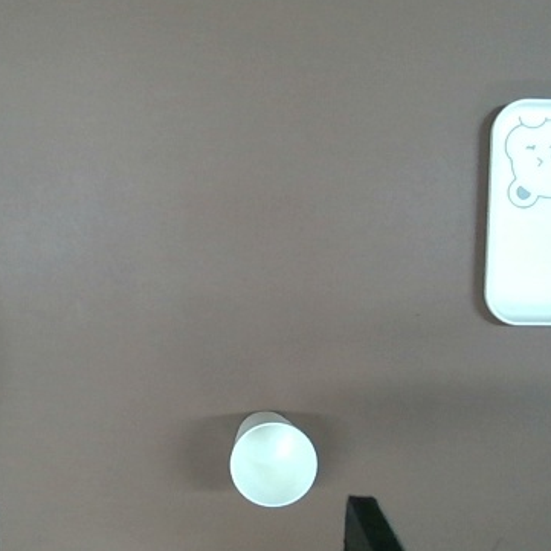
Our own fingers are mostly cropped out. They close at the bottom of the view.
Is the cup at pixel (x=272, y=457) to the gripper's left or to its right? Answer in a sentence.

Compared with the jaws, the cup at pixel (x=272, y=457) is off to the right.

Along the approach axis only, how far from the fingertips to the cup at pixel (x=272, y=457)? Answer in a sentence.

In the gripper's forward direction, the gap from the tips to the cup at pixel (x=272, y=457) measures 348 millimeters.

